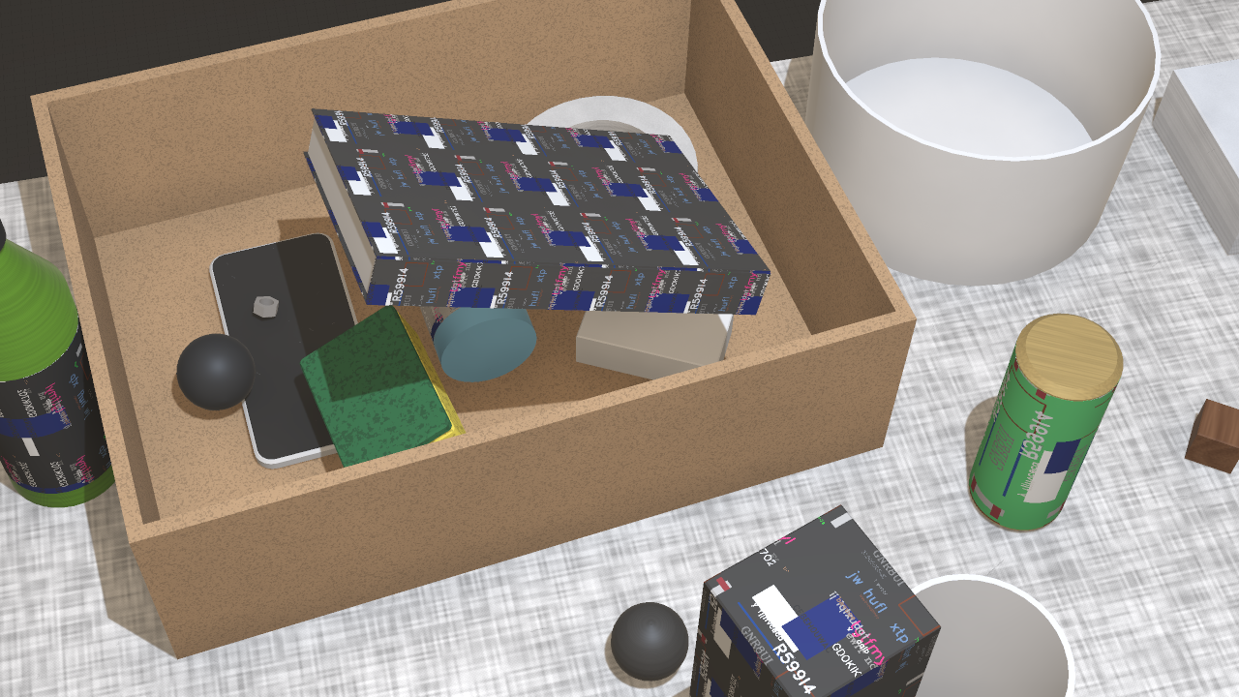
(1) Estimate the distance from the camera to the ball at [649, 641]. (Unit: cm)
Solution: 86.0 centimeters.
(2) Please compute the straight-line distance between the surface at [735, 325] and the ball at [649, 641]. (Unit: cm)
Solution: 23.2 centimeters.
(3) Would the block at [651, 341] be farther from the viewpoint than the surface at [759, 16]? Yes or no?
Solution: No.
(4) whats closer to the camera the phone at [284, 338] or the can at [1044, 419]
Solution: The can.
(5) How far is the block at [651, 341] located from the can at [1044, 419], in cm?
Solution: 23.2 centimeters.
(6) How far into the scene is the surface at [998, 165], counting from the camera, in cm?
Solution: 95.5 centimeters.
